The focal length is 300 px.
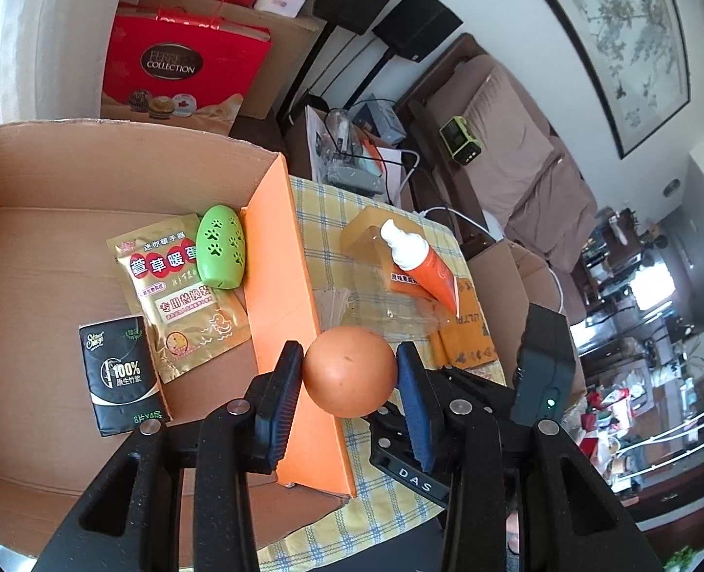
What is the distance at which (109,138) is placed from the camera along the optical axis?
0.467 ft

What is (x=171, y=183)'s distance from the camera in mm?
203

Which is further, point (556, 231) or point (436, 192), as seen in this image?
point (556, 231)

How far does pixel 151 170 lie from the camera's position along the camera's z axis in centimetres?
18.2

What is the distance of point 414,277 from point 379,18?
87.8cm

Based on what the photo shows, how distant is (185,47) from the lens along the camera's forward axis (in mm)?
321

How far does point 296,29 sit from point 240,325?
0.57 metres

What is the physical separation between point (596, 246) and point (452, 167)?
2.19m

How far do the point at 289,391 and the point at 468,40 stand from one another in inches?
47.79

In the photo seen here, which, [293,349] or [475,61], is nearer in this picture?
[293,349]

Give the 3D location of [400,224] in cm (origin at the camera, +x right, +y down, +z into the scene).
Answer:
(5.2, -6.5, 31.3)

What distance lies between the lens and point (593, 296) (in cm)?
181.8

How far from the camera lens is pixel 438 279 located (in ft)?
0.89

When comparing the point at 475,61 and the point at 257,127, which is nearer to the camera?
the point at 257,127

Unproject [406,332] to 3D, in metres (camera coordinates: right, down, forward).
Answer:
(0.059, 0.051, 0.322)

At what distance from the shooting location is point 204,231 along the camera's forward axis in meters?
0.22

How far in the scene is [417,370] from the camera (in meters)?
0.10
